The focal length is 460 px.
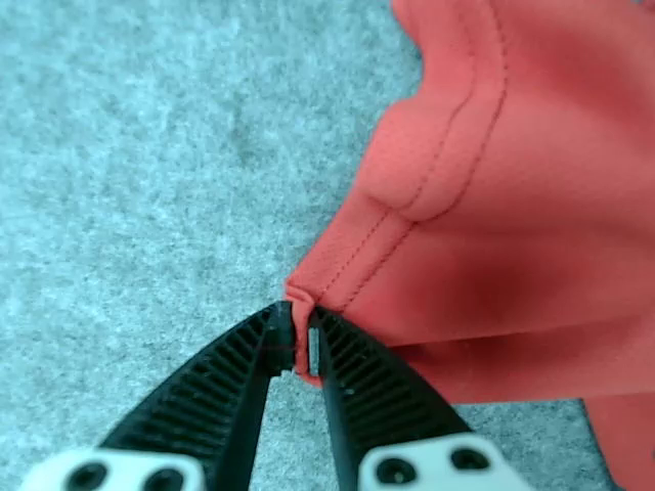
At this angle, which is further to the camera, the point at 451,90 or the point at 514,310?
the point at 514,310

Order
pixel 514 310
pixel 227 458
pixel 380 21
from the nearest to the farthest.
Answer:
pixel 227 458 → pixel 380 21 → pixel 514 310

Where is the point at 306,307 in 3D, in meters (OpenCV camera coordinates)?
(-0.002, 0.019, 0.129)

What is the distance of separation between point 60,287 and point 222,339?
56 mm

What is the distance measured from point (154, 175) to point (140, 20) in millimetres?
37

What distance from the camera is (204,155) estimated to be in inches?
4.74

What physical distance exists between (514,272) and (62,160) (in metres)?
0.125

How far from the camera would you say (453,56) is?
0.363ft

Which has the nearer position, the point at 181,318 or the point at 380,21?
the point at 380,21

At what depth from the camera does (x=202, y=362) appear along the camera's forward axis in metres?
0.101

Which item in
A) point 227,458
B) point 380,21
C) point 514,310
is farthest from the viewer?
point 514,310

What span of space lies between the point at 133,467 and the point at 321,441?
3.82 inches

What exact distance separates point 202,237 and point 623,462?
0.158 metres

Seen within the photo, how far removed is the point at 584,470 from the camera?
0.548ft

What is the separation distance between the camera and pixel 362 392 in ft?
0.306

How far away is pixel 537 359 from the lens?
0.141 metres

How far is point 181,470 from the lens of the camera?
0.073 m

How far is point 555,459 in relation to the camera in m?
0.165

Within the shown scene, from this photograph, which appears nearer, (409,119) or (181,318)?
(409,119)

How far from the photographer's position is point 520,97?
0.366 ft

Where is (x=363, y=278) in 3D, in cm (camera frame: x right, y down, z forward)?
(1.4, 1.1, 13.1)

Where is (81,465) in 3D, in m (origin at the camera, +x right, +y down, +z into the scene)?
(-0.036, 0.035, 0.073)

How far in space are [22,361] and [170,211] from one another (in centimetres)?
6.9
